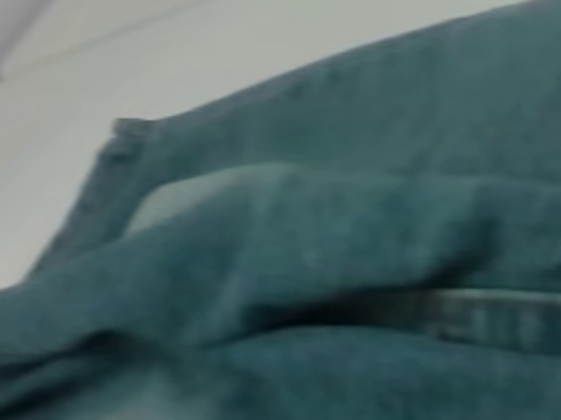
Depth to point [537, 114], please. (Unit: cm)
~39.8 cm

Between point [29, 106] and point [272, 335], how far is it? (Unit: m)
~0.513 m

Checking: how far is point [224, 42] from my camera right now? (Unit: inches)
~27.2 in

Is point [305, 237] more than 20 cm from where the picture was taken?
yes

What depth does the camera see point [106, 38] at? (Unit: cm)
~86.1 cm

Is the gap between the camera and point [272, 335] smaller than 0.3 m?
no

